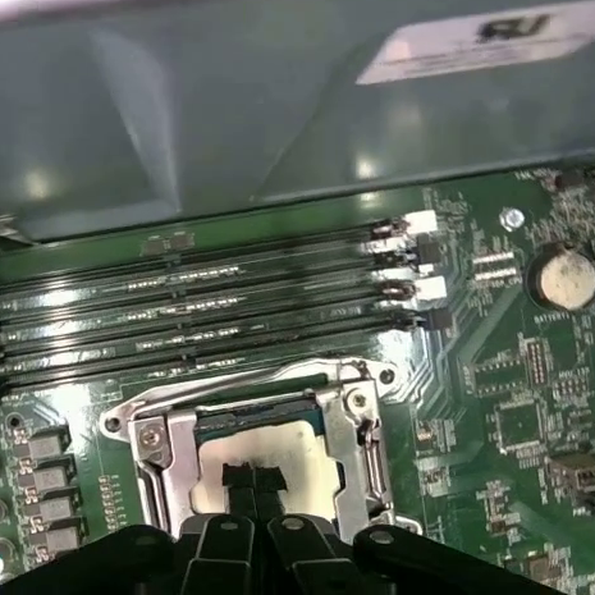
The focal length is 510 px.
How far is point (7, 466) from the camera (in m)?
0.170
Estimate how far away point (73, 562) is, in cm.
9.4
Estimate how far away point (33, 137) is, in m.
0.077
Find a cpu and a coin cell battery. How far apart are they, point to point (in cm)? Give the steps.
Cpu: pixel (282, 454), depth: about 16.8 cm
Coin cell battery: pixel (561, 274), depth: about 17.2 cm
Gap across the image: about 11.4 cm
Depth gap = 17.2 - 16.8 = 0.4 cm
Total distance = sqrt(gap across the image^2 + depth gap^2) = sqrt(11.4^2 + 0.4^2) = 11.4 cm
